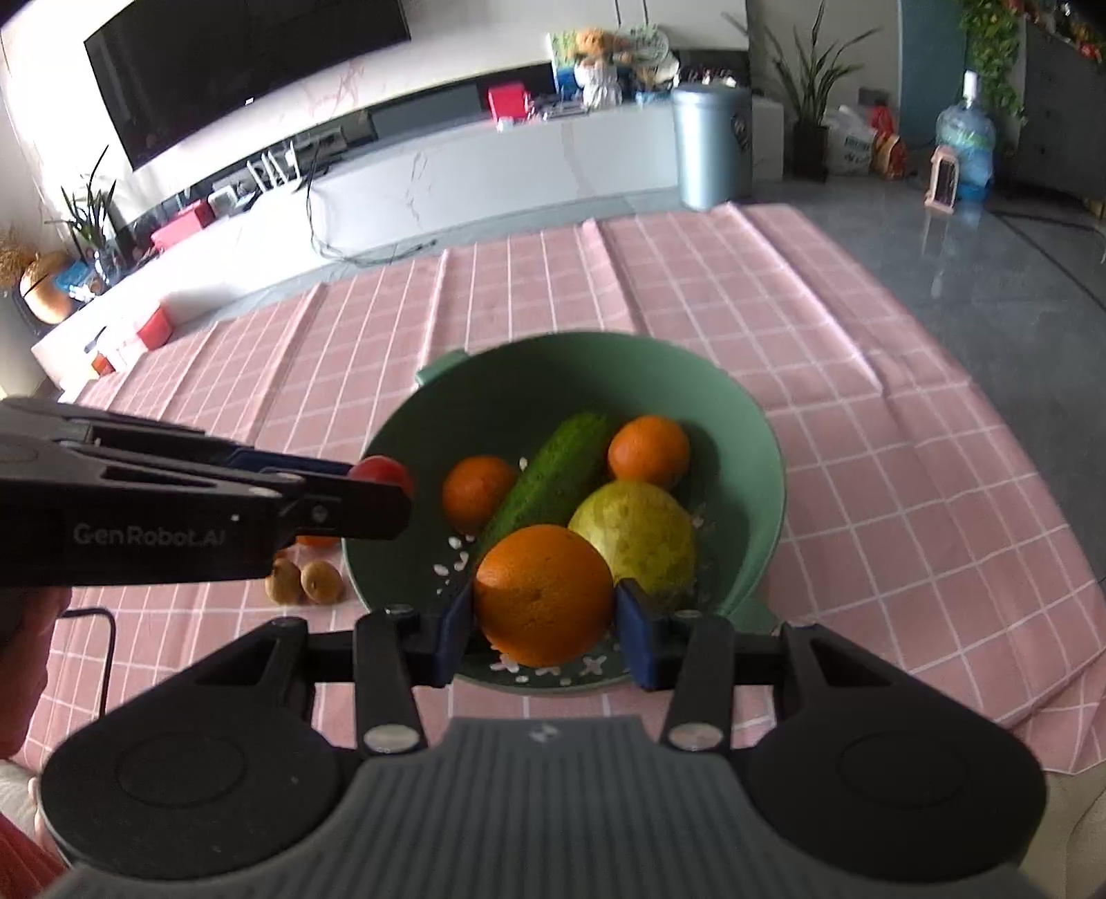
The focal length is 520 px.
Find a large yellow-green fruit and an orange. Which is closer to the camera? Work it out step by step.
Large yellow-green fruit: at (639, 529), depth ≈ 21.7 cm
Orange: at (543, 588), depth ≈ 13.1 cm
Comparison: 13.1 < 21.7
Answer: orange
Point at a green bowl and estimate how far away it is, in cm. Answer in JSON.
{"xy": [501, 401], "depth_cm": 29.7}
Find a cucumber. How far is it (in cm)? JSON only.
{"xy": [566, 469], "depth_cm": 26.5}
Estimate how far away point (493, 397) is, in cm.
29.5
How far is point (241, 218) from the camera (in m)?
1.459
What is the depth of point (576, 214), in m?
1.547
